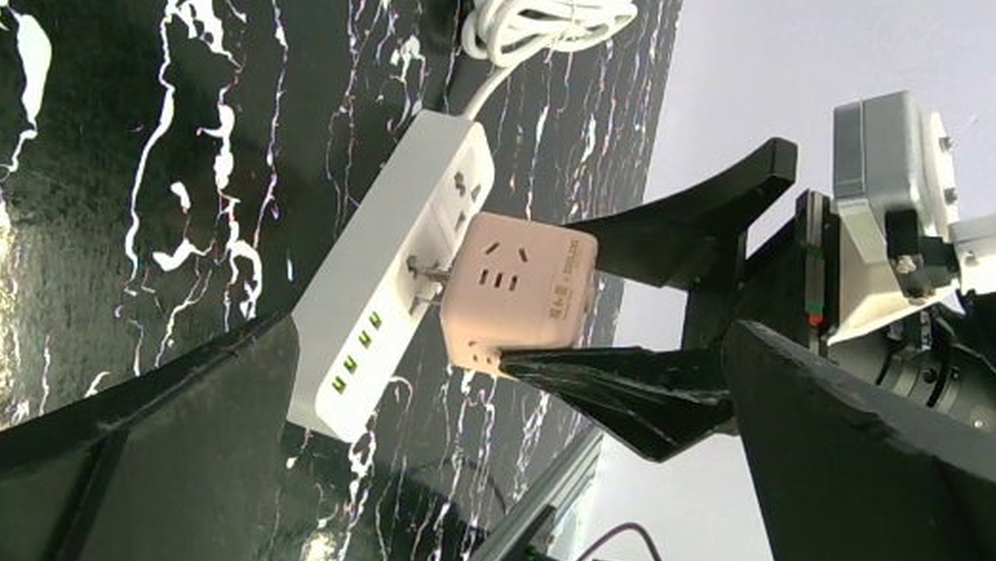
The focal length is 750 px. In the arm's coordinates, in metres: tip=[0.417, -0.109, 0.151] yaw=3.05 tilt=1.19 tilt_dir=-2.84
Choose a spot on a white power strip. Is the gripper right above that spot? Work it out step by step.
White power strip: at (394, 249)
Going straight down, the gripper lands at: (36, 204)
Error right in the image ≈ 0.125 m
Error up in the image ≈ -0.072 m
Image right, in the arm's axes = (cos(yaw), sin(yaw)) = (cos(3.05), sin(3.05)) = (-0.996, 0.091)
Image up, in the arm's axes = (-sin(yaw), cos(yaw)) = (-0.091, -0.996)
Move = error right × image right + error up × image up = 0.125 × (-0.996, 0.091) + (-0.072) × (-0.091, -0.996) = (-0.118, 0.083) m
Target = tip + move = (0.417, -0.109) + (-0.118, 0.083) = (0.299, -0.026) m
Length of the move = √((-0.118)² + 0.083²) = 0.144 m
Lined up (within 0.02 m)? 0.144 ≥ 0.02, so no
